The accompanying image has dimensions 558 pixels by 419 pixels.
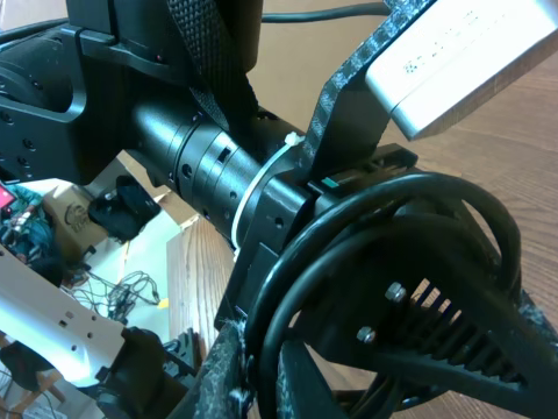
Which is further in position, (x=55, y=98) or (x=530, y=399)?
(x=55, y=98)

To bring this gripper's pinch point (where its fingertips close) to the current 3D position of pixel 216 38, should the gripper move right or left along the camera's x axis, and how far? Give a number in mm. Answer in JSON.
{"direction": "left", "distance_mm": 20}

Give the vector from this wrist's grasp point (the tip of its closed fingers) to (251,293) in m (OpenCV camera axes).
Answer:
(-0.006, -0.009, 0.019)

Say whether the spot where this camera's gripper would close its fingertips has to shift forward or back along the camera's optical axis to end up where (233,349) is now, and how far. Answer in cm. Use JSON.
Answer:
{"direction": "back", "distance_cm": 1.7}

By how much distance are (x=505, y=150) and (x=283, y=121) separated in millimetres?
526

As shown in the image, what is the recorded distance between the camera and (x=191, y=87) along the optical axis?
0.153m

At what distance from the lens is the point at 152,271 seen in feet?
9.640

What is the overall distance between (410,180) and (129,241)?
392.1cm

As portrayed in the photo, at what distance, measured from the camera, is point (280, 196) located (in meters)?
0.101

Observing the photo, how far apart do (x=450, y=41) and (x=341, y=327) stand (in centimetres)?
8.9

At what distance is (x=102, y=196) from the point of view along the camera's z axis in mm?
3659

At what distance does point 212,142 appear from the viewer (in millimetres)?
148

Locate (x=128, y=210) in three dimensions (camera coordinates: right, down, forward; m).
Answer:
(-1.461, 0.006, 3.632)

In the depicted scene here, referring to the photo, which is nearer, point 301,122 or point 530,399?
point 530,399

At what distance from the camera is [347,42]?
0.924 m

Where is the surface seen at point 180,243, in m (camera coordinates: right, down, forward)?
(-0.242, 0.084, 0.926)

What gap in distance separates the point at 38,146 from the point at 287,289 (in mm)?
133

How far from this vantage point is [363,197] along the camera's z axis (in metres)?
0.099

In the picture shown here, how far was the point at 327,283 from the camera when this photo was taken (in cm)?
12.0

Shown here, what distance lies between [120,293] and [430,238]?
321.9 centimetres

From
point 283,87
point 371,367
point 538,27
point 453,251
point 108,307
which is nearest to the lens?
point 538,27

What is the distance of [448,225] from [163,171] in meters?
0.117

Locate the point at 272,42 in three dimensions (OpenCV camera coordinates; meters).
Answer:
(-0.015, -0.389, 0.875)

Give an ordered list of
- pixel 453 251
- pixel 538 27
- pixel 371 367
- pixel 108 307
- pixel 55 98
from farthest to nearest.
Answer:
1. pixel 108 307
2. pixel 55 98
3. pixel 371 367
4. pixel 453 251
5. pixel 538 27

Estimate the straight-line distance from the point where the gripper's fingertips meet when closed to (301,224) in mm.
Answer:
32

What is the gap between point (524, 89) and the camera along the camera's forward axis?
0.646m
